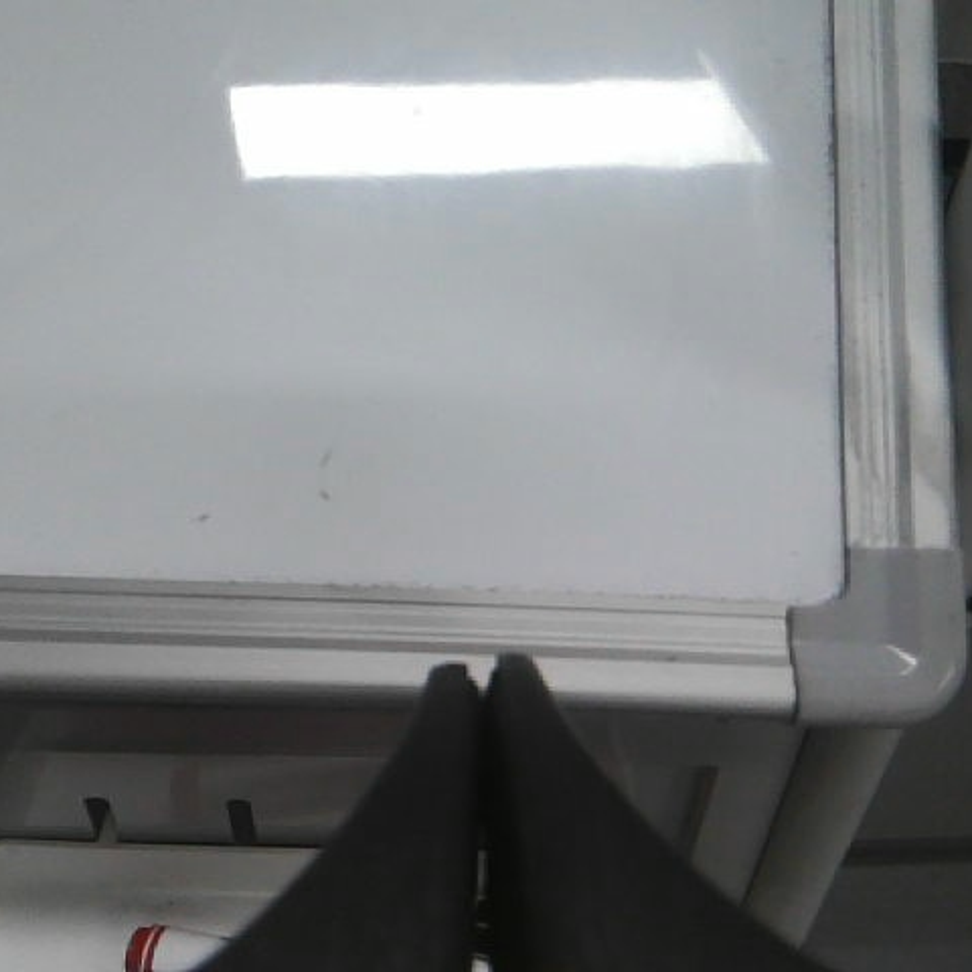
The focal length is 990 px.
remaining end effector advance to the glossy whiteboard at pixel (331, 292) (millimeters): 94
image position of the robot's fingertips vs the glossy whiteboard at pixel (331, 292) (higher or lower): lower
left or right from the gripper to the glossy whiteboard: left
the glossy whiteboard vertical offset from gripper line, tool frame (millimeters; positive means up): +35
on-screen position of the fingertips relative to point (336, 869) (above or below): above
